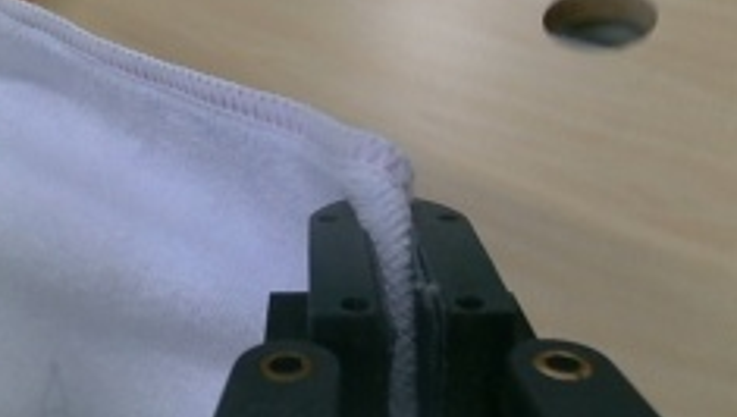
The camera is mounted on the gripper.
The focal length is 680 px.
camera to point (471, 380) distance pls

7.8 cm.

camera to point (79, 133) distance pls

15.4 cm.

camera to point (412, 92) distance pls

31.3 cm.

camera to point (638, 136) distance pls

27.2 cm.

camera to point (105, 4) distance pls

42.3 cm.

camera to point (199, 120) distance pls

13.6 cm.

